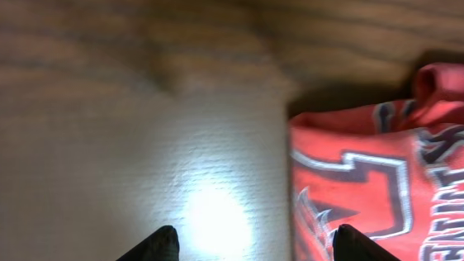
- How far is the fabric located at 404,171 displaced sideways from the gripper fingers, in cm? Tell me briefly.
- 7.6 centimeters to the right or so.
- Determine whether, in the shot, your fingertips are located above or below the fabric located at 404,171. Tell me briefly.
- The fingertips appear below the fabric located at 404,171 in the shot.
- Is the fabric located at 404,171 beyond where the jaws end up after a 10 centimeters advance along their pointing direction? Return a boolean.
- False
